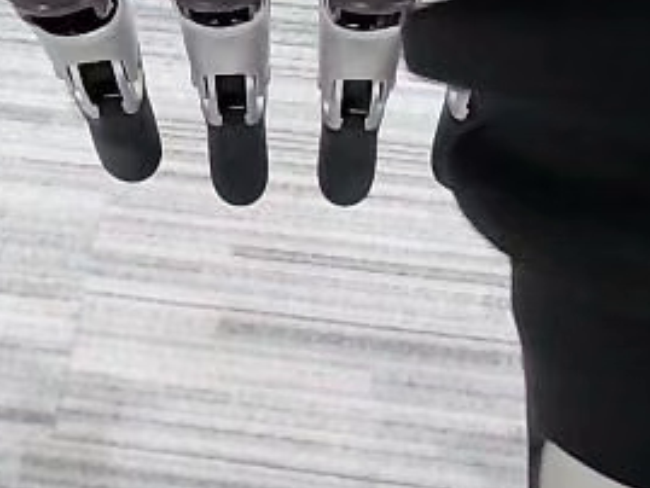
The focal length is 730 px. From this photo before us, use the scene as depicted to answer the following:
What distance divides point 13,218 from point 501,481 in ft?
1.544

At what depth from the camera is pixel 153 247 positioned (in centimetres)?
63.7

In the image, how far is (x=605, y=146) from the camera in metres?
0.058

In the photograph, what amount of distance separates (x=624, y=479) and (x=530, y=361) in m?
0.014

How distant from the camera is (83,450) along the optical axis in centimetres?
56.5

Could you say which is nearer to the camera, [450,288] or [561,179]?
[561,179]

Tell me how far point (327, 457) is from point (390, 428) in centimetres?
5.5

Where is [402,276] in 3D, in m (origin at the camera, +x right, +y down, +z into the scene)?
(0.065, 0.029, 0.620)

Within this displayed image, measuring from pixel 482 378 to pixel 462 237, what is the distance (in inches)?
4.84

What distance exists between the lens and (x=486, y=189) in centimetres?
6.6

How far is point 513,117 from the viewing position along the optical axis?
0.063 metres

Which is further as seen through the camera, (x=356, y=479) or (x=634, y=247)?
(x=356, y=479)

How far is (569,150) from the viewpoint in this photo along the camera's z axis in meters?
0.060

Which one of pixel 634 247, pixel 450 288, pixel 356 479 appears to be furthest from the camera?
pixel 450 288

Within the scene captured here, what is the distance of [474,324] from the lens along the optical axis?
602 mm

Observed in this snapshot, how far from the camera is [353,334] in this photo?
0.600 meters

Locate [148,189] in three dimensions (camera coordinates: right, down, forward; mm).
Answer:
(-156, -45, 661)

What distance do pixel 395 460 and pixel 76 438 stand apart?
0.257 m

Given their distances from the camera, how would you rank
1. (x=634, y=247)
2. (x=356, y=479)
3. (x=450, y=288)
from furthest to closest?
1. (x=450, y=288)
2. (x=356, y=479)
3. (x=634, y=247)

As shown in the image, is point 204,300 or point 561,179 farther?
point 204,300

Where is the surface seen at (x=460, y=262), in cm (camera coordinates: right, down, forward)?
(11.4, 1.7, 62.5)

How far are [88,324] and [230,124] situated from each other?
0.468 m

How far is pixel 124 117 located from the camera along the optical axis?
168mm
